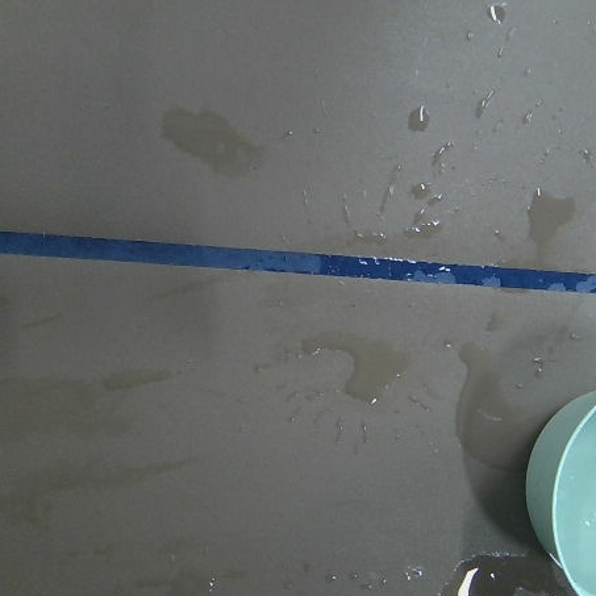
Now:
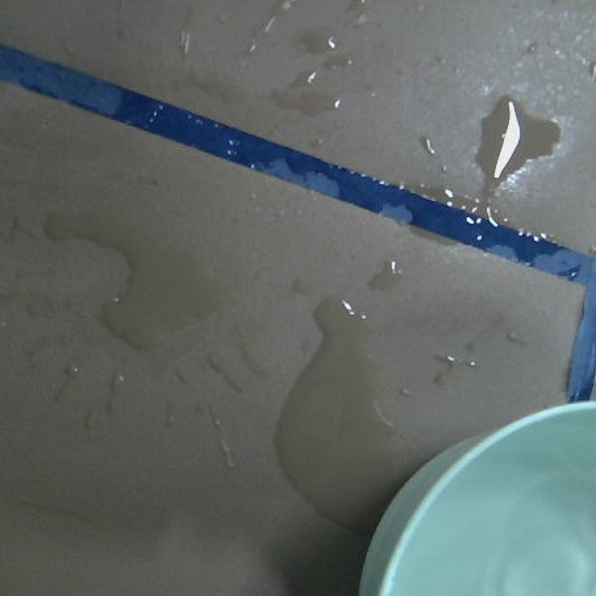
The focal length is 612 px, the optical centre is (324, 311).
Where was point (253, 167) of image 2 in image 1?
[404, 279]
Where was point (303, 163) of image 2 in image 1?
[431, 268]
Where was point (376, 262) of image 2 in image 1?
[487, 315]
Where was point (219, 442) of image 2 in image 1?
[426, 442]
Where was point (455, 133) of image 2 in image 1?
[513, 222]
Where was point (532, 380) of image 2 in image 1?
[589, 359]
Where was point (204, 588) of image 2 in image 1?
[439, 523]
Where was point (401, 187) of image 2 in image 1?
[490, 265]
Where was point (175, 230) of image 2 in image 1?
[372, 329]
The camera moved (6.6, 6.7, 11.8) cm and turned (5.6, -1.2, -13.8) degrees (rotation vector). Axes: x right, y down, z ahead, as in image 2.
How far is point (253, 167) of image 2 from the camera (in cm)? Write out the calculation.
In image 1: (404, 279)
Lens distortion: small
Without the rotation = (404, 279) rotated by (-5.6, 1.2, 13.8) degrees = (415, 360)
Disparity in y = 360 - 167 = 193 px
Pixels from centre = 360 - 311 = 49 px
Depth = (focal length * move down - pixels from centre * move ahead) / disparity = (612 * 6.7 - 49 * 11.8) / 193 = (4100.4 - 578.2) / 193 = 3522.2 / 193 = 18.2 cm
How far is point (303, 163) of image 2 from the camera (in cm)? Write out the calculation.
In image 1: (431, 268)
Lens distortion: small
Without the rotation = (431, 268) rotated by (-5.6, 1.2, 13.8) degrees = (444, 356)
Disparity in y = 356 - 163 = 193 px
Pixels from centre = 356 - 311 = 45 px
Depth = (focal length * move down - pixels from centre * move ahead) / disparity = (612 * 6.7 - 45 * 11.8) / 193 = (4100.4 - 531) / 193 = 3569.4 / 193 = 18.5 cm
